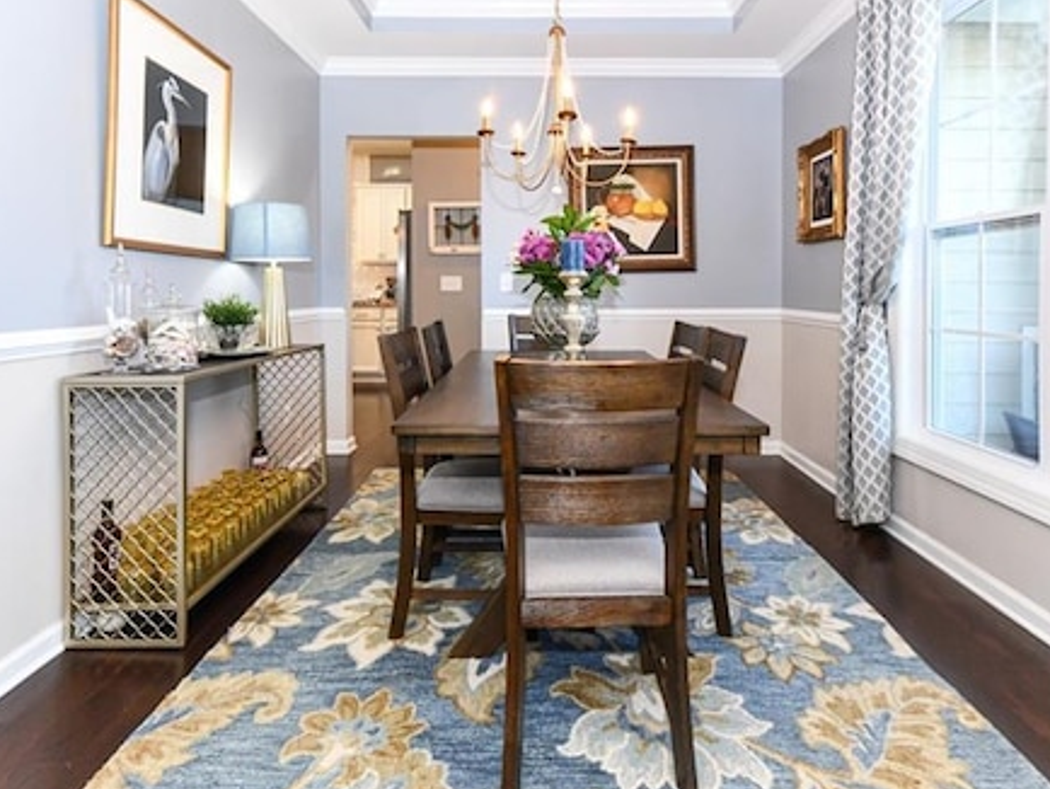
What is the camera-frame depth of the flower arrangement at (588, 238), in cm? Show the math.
Edges: (514, 254), (624, 254)
Physical size across the view ≈ 35.8 cm
Size in pixels = 624 - 514 = 110 px
Focal length ≈ 700 px
Depth = focal length · physical size / size in pixels = 700 · 35.8 / 110 = 227.8 cm
